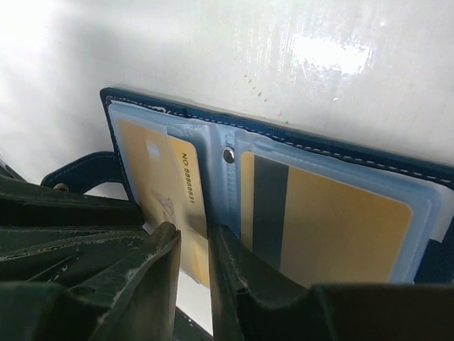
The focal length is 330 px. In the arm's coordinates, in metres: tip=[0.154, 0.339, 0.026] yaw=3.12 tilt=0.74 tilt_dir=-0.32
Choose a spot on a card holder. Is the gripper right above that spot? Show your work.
Card holder: pixel (434, 191)
Where the gripper would land: (199, 224)
Gap right in the picture ≈ 0.074 m
Gap up in the picture ≈ 0.057 m
Picture right, in the arm's axes = (cos(yaw), sin(yaw)) = (cos(3.12), sin(3.12)) = (-1.000, 0.022)
Picture up, in the arm's axes = (-sin(yaw), cos(yaw)) = (-0.022, -1.000)
Move = gap right · picture right + gap up · picture up = 0.074 · (-1.000, 0.022) + 0.057 · (-0.022, -1.000) = (-0.075, -0.055) m
New position = tip + move = (0.154, 0.339) + (-0.075, -0.055) = (0.079, 0.284) m
Distance to move = √((-0.075)² + (-0.055)²) = 0.093 m
Lined up (within 0.02 m)? 0.093 ≥ 0.02, so no
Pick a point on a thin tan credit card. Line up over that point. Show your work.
Thin tan credit card: pixel (322, 229)
Where the gripper would land: (199, 224)
Gap right in the picture ≈ 0.051 m
Gap up in the picture ≈ 0.030 m
Picture right, in the arm's axes = (cos(yaw), sin(yaw)) = (cos(3.12), sin(3.12)) = (-1.000, 0.022)
Picture up, in the arm's axes = (-sin(yaw), cos(yaw)) = (-0.022, -1.000)
Move = gap right · picture right + gap up · picture up = 0.051 · (-1.000, 0.022) + 0.030 · (-0.022, -1.000) = (-0.052, -0.029) m
New position = tip + move = (0.154, 0.339) + (-0.052, -0.029) = (0.102, 0.310) m
Distance to move = √((-0.052)² + (-0.029)²) = 0.060 m
Lined up before the move (within 0.02 m)? 0.060 ≥ 0.02, so no
